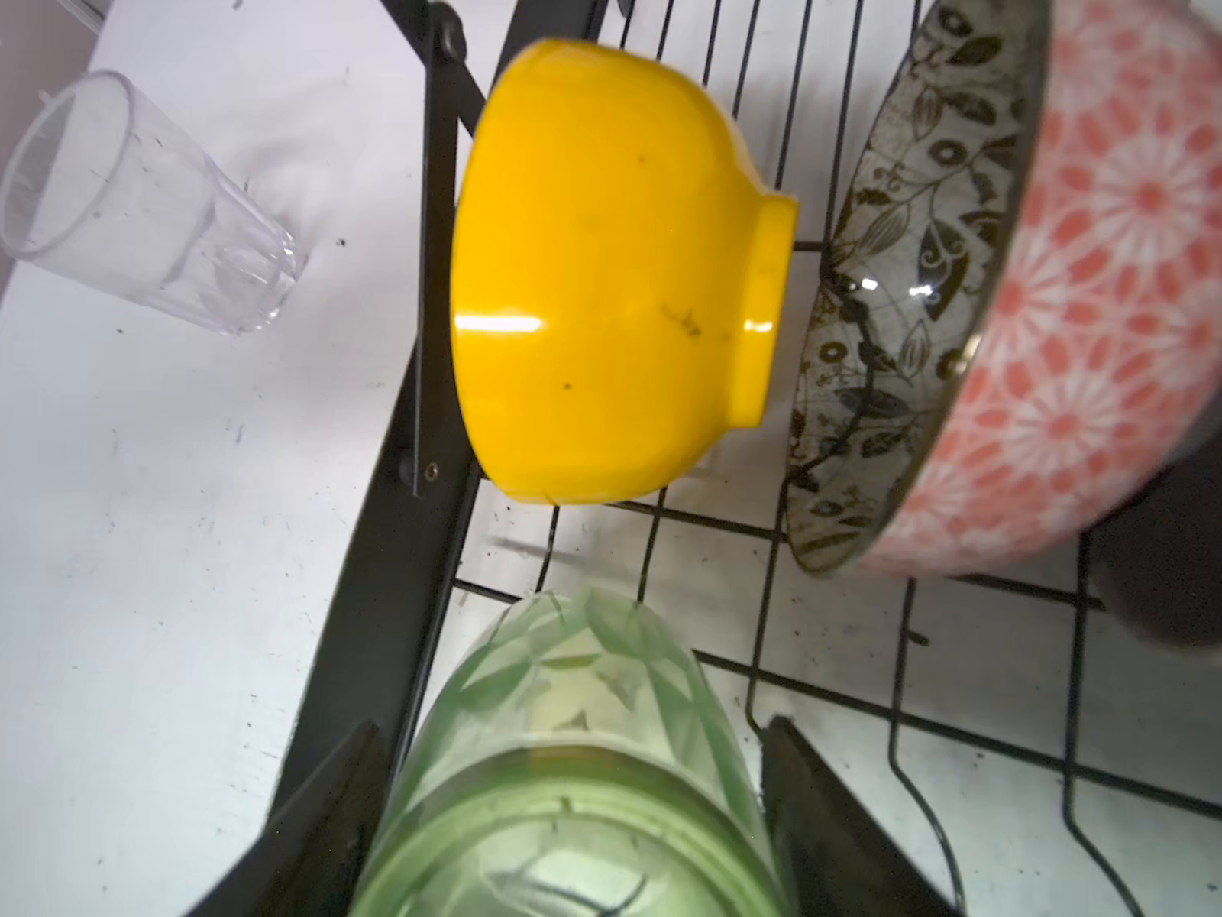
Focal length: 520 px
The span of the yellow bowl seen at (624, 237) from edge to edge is 7 centimetres.
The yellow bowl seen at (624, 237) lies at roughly 9 centimetres from the camera.
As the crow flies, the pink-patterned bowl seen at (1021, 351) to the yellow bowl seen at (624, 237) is 6 centimetres.
